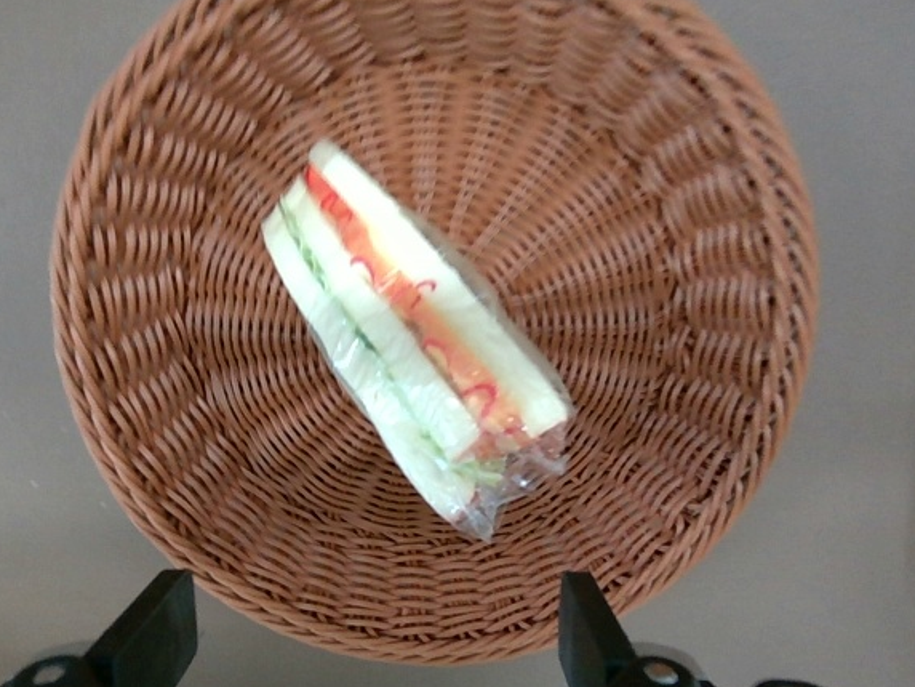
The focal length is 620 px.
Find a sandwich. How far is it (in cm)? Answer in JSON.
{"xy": [416, 357], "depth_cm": 18.8}
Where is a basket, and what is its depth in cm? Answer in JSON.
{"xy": [664, 309], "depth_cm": 27.4}
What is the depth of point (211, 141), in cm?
24.6
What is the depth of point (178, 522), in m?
0.268
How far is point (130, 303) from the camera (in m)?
0.254
